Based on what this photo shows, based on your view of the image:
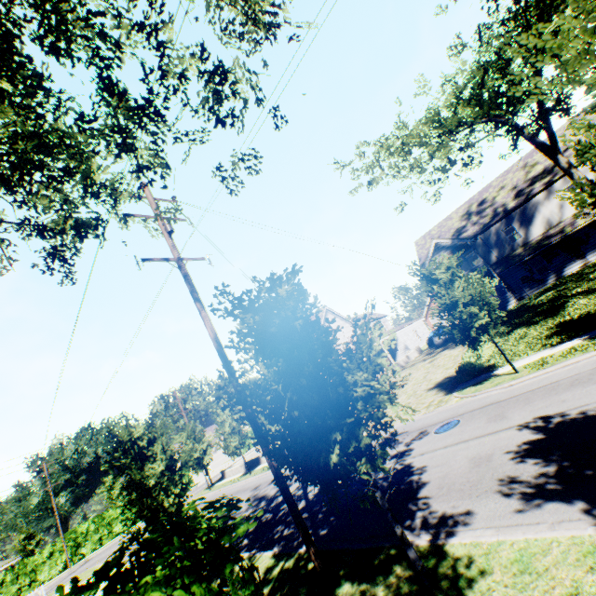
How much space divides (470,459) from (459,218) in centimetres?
2926

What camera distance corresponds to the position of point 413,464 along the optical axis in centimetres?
1016

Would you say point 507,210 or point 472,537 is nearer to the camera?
point 472,537

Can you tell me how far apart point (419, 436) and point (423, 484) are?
420 centimetres

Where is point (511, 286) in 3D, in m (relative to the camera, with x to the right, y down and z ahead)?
(19.10, -1.04, 26.62)

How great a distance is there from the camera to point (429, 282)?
14.7 m

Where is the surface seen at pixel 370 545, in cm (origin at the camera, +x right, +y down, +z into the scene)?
(168, 577, 695)

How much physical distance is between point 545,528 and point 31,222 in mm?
11133

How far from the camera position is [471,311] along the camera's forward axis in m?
13.2

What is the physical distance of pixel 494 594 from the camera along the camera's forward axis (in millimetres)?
4242

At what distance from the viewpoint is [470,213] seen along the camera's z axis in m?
30.4

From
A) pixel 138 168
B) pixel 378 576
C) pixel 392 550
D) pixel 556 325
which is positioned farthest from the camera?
pixel 556 325

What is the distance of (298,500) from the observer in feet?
42.9

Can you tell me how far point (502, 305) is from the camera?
86.2ft

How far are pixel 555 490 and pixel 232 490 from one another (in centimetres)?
2492

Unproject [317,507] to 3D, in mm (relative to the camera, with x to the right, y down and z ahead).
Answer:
(719, 7871, 11219)

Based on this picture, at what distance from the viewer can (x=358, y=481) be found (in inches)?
226

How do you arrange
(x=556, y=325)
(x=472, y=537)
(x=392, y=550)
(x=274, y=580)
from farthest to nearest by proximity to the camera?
(x=556, y=325) → (x=274, y=580) → (x=392, y=550) → (x=472, y=537)

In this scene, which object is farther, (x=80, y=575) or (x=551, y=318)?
(x=80, y=575)

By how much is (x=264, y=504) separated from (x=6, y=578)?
3707 cm

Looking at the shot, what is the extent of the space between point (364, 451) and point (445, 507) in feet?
11.3

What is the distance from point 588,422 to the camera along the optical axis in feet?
23.1
